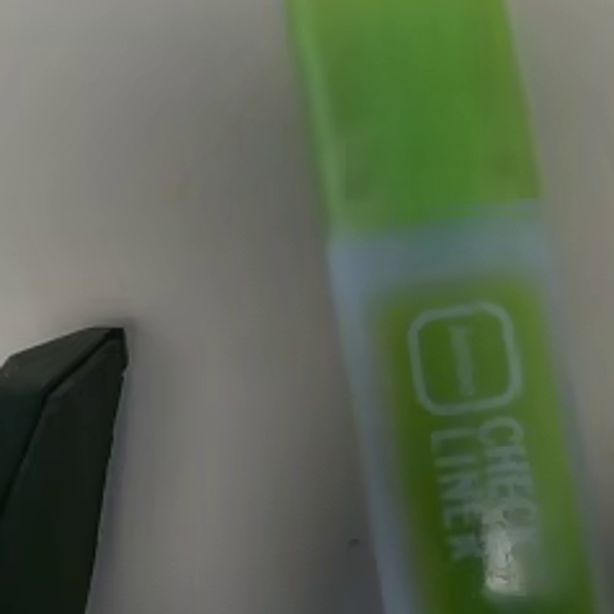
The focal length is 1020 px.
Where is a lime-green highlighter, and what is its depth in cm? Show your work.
Location: (429, 168)
Opposite edges: (349, 380), (558, 347)
Span in pixels = sqrt((558 - 349)^2 + (380 - 347)^2) = 212 px
True span ≈ 2.4 cm
Distance = focal length * true span / span in pixels = 1020 * 2.4 / 212 = 11.5 cm
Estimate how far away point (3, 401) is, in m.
0.097
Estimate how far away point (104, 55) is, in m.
0.127
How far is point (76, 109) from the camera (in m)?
0.127
